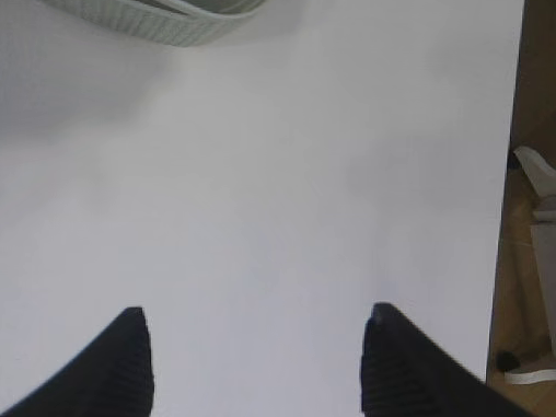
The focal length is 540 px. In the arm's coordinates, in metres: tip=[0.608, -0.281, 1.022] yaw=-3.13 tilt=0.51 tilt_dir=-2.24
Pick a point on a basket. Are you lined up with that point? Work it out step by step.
Basket: at (161, 4)
Going straight down, the gripper lands at: (125, 235)
Gap right in the image ~ 0.012 m
Gap up in the image ~ 0.125 m
Image right, in the arm's axes = (cos(yaw), sin(yaw)) = (cos(-3.13), sin(-3.13)) = (-1.000, -0.012)
Image up, in the arm's axes = (-sin(yaw), cos(yaw)) = (0.012, -1.000)
Move = gap right * image right + gap up * image up = 0.012 * (-1.000, -0.012) + 0.125 * (0.012, -1.000) = (-0.011, -0.125) m
Goal = tip + move = (0.608, -0.281) + (-0.011, -0.125) = (0.597, -0.406) m
Length of the move = sqrt((-0.011)**2 + (-0.125)**2) = 0.125 m
Lined up (within 0.02 m)? 0.125 >= 0.02, so no
